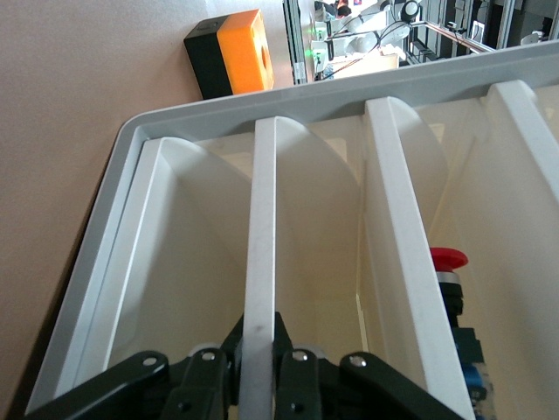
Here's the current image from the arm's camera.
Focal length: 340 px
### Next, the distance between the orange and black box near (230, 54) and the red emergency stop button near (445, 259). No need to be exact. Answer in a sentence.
The orange and black box near (230, 54) and the red emergency stop button near (445, 259) sit about 26 centimeters from each other.

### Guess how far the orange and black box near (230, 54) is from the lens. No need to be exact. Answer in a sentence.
Relative to the camera, the orange and black box near (230, 54) sits at a depth of 31 centimeters.

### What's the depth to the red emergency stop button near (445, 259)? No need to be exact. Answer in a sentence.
The depth at the red emergency stop button near (445, 259) is 17 centimeters.

